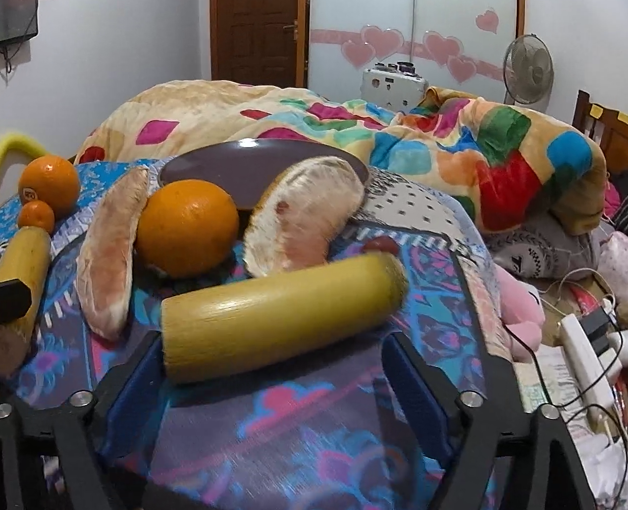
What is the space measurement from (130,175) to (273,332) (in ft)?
0.409

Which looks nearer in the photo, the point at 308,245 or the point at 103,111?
the point at 308,245

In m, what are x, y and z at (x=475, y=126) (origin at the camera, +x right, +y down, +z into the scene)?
(0.397, -0.305, 0.619)

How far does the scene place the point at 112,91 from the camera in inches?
51.58

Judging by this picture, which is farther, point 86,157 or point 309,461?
point 86,157

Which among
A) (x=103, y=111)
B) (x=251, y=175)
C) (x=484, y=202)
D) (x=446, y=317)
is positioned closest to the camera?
(x=446, y=317)

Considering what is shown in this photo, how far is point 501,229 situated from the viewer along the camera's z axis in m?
0.478

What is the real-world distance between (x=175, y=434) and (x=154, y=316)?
0.216 ft

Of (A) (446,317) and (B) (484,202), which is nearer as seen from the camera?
(A) (446,317)

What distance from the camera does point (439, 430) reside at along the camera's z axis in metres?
0.066

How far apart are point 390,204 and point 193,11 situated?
2.821 meters

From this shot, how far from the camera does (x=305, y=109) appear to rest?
0.853m

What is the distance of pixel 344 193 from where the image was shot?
0.646ft

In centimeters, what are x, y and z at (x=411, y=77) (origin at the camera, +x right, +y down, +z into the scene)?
(56.6, -95.9, 142.3)

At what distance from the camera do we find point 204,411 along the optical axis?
10.1 centimetres

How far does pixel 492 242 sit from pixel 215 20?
2799 millimetres

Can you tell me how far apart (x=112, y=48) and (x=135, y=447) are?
78.37 inches

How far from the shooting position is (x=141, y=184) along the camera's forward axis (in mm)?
144

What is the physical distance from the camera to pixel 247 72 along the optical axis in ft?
7.658

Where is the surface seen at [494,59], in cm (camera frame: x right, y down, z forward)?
(126.6, -129.0, 148.6)

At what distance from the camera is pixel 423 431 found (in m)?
0.075

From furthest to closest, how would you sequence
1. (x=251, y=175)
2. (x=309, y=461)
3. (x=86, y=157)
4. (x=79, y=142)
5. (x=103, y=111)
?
(x=103, y=111) → (x=79, y=142) → (x=86, y=157) → (x=251, y=175) → (x=309, y=461)

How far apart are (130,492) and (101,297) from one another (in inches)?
3.60
